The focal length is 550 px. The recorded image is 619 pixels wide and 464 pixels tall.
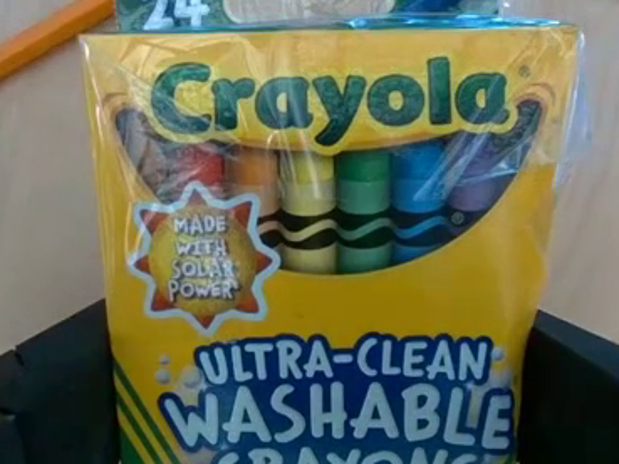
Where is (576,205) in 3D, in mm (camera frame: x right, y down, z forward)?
(75, -8, 159)

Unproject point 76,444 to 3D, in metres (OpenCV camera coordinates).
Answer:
(-0.031, 0.029, 0.071)

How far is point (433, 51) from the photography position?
0.075m

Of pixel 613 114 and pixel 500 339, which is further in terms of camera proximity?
pixel 613 114

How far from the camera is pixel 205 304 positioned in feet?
0.256

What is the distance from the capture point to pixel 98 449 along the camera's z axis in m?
0.078

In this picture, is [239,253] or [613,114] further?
[613,114]

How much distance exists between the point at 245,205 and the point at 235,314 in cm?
1.6

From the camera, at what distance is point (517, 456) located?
0.087 meters

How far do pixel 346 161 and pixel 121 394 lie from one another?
0.161ft

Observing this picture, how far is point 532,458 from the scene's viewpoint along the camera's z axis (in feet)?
0.295

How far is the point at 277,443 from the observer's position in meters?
0.083

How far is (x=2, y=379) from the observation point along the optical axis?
0.065 m

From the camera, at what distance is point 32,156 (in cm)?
14.2

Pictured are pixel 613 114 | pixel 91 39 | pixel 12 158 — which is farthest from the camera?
pixel 613 114
